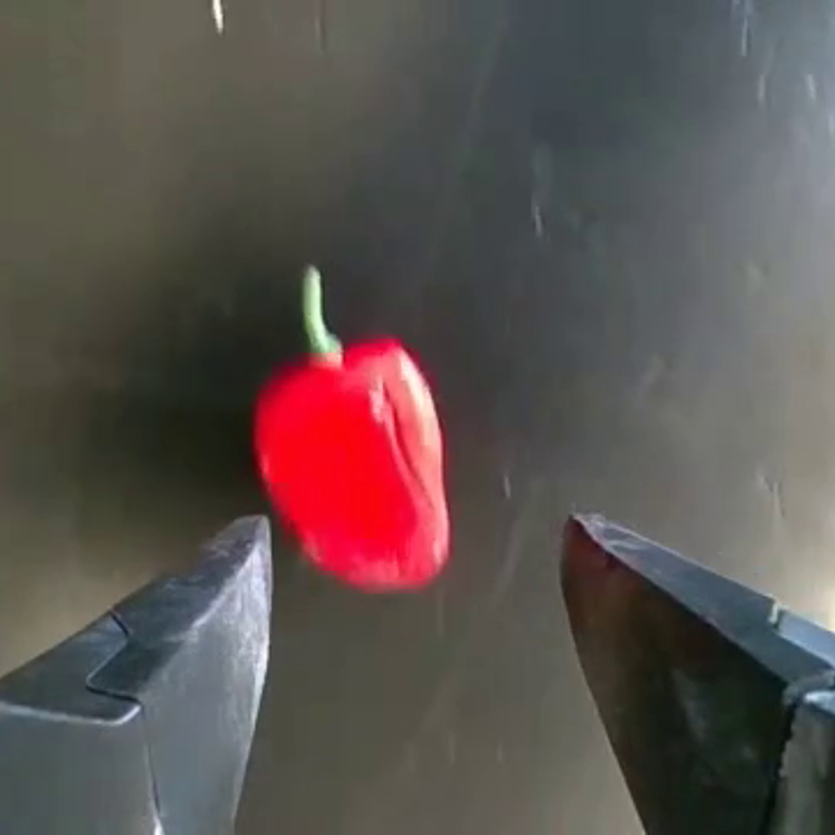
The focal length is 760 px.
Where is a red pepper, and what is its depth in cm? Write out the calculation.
Position in the image: (356, 460)
Edges: (251, 436), (436, 422)
Apparent size = √((436 - 251)² + (436 - 422)²) = 186 px
Physical size ≈ 2.8 cm
Depth = focal length × physical size / apparent size = 760 × 2.8 / 186 = 11.4 cm
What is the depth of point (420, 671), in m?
0.145
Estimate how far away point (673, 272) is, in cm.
13.5
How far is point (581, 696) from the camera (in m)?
0.152
